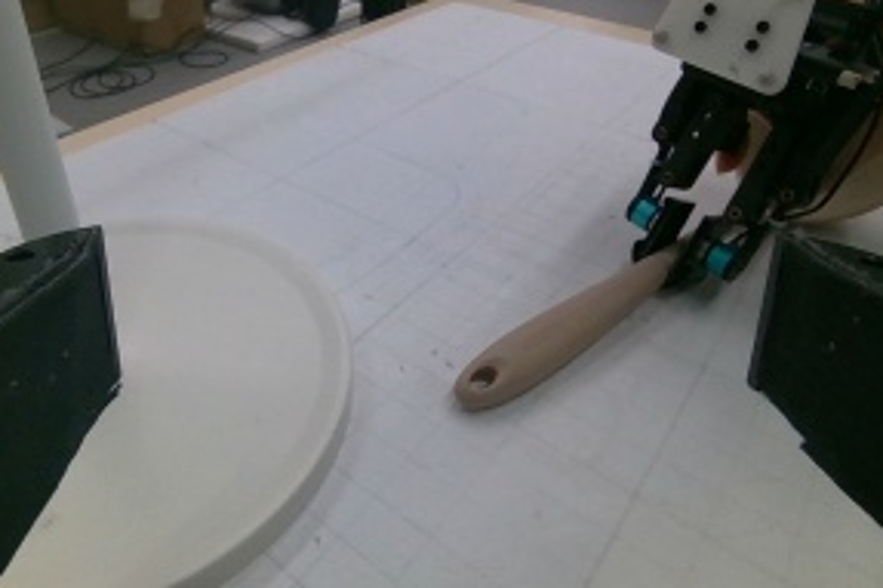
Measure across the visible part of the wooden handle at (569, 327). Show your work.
True size ≈ 2.2 cm
Edges: (555, 305), (584, 349)
Size in pixels = sqrt((584 - 555)^2 + (349 - 305)^2) = 53 px
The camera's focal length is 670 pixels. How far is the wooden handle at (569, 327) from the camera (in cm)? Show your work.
Depth = focal length * true size / size in pixels = 670 * 2.2 / 53 = 27.8 cm
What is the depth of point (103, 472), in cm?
23.0
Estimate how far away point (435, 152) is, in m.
0.445
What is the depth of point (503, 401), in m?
0.267
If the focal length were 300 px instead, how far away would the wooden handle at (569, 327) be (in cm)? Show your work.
Depth = focal length * true size / size in pixels = 300 * 2.2 / 53 = 12.5 cm
